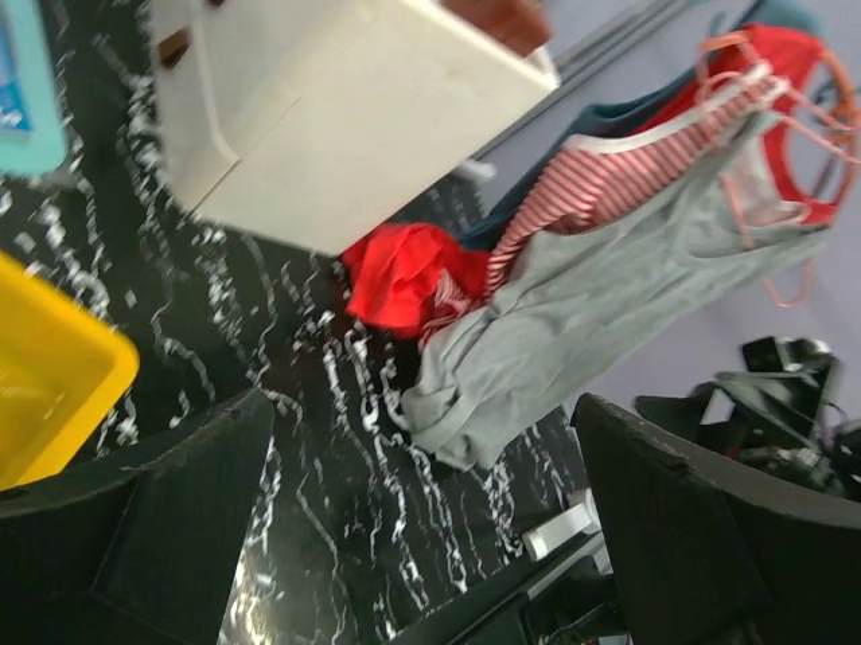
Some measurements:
how far is the yellow tray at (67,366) off the gripper centerline, left or right (millimeters)? 207 left
Estimate the left/right move needed to align the gripper with the red cloth at (396,265). [millimeters] 39 left
How far in front of the tool tip does the red cloth at (396,265) sit along the tool axis, ignoring sideways offset (millimeters)? 329
In the direction the gripper is pointing, how far off is the yellow tray (millimeters)? 92
